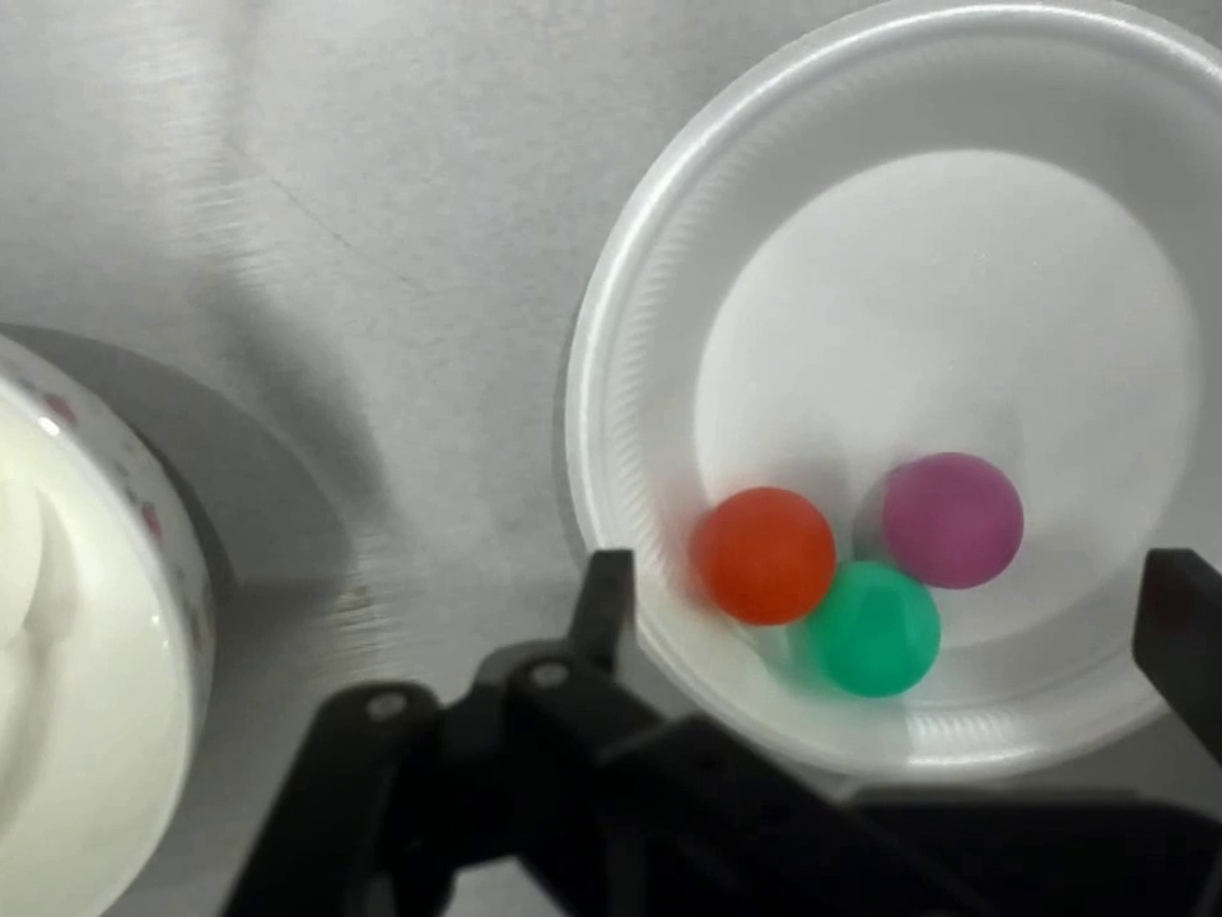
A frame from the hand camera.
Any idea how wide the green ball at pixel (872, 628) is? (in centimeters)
Around 3.5 centimeters across.
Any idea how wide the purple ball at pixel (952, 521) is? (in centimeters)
Around 3.9 centimeters across.
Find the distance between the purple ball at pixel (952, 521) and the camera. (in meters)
Estimated at 0.254 meters.
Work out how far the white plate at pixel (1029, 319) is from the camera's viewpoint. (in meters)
0.273 meters or so.
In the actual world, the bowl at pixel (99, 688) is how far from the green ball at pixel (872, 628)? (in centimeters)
Estimated: 22.3 centimeters.
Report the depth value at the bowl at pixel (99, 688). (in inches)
The bowl at pixel (99, 688) sits about 10.7 inches away.
